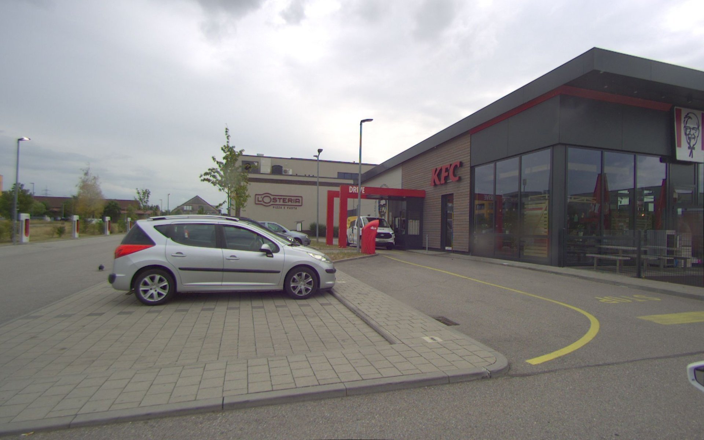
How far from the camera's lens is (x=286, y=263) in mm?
6825

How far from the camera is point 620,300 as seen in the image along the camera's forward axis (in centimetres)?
696

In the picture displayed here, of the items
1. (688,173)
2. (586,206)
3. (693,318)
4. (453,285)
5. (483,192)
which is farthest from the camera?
(483,192)

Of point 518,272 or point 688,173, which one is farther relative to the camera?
point 688,173

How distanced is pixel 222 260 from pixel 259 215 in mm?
36840

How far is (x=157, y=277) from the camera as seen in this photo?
6.14 m

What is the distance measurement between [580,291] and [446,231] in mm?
15064

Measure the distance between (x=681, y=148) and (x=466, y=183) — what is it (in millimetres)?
8049

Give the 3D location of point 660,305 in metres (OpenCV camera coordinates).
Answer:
(5.62, 1.47, 6.64)

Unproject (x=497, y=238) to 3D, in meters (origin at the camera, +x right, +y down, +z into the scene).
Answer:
(9.11, 0.96, 23.00)

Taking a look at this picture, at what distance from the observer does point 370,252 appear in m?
16.1

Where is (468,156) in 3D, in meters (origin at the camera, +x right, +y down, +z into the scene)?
(5.38, -3.02, 17.12)

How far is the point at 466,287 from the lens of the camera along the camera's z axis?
323 inches

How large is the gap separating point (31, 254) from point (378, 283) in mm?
16298

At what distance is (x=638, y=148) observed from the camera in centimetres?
1350

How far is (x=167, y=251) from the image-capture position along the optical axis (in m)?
6.22

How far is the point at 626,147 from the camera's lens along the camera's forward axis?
528 inches

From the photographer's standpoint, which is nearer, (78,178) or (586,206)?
(586,206)

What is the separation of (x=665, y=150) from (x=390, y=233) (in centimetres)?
1259

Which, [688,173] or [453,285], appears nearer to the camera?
[453,285]

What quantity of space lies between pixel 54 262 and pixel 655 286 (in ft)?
57.9

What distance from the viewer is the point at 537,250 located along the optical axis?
19111 mm

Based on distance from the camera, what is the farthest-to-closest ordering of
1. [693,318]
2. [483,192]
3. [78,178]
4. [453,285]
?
[78,178]
[483,192]
[453,285]
[693,318]
